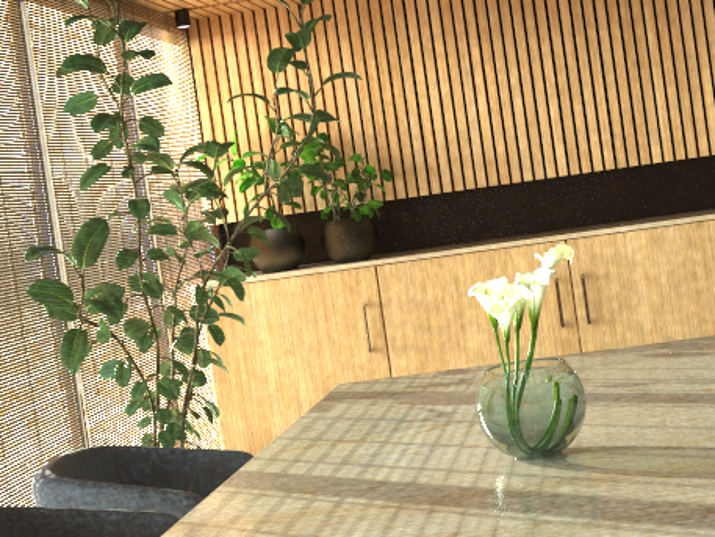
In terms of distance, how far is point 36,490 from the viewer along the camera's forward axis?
457cm

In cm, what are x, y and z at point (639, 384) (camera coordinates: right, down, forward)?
(94, 39, 458)

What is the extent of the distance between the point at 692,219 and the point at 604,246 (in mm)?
577

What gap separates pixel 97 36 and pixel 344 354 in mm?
2919

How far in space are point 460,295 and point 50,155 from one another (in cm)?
296

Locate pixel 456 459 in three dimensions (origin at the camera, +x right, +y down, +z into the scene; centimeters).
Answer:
(27, 52, 379)

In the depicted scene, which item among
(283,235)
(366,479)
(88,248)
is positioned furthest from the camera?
(283,235)

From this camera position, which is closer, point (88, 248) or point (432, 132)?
point (88, 248)

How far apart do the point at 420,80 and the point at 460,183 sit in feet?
2.49

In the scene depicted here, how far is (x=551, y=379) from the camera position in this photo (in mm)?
3554

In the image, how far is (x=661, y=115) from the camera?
9.20 meters

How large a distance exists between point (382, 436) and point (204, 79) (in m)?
5.78

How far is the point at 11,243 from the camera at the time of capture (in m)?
6.46

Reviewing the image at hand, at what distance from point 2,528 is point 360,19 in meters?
5.96

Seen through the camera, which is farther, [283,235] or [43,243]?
[283,235]

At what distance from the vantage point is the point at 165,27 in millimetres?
9218

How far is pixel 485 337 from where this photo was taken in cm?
889

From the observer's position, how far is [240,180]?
31.9ft

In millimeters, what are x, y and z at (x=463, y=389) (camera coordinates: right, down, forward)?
(390, 440, 5079)

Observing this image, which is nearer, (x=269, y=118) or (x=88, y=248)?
(x=88, y=248)

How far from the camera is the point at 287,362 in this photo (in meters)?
9.12

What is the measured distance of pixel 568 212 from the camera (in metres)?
9.54

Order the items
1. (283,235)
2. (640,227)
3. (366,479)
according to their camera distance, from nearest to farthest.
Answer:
(366,479) → (640,227) → (283,235)
